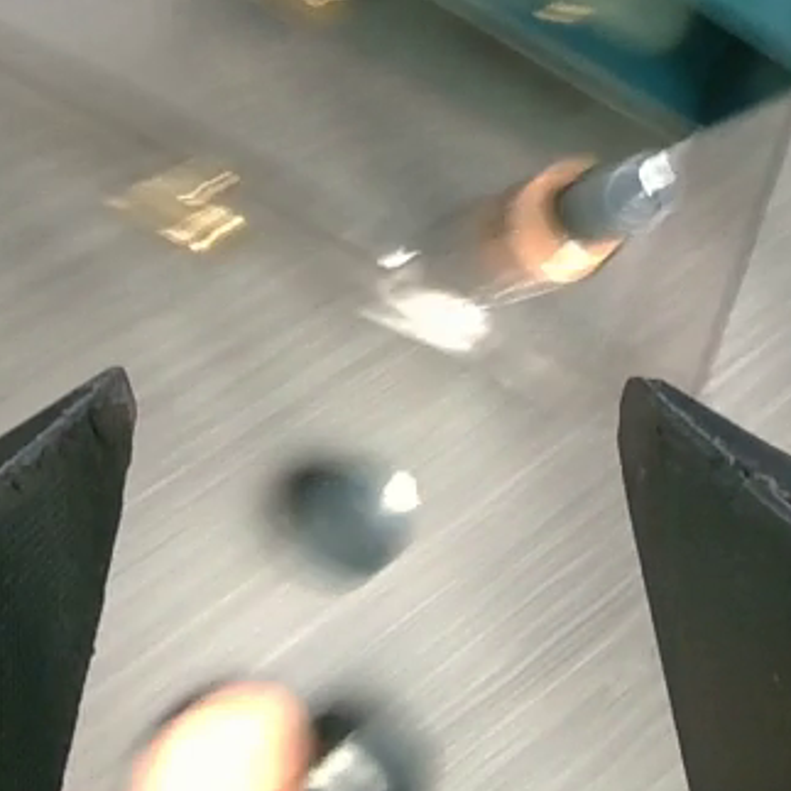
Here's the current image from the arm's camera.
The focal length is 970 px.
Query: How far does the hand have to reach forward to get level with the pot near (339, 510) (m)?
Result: 0.086 m.
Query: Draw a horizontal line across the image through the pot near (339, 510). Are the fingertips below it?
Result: No.
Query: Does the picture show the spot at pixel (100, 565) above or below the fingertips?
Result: Below.
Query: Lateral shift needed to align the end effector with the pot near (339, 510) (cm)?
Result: 2.3 cm left.
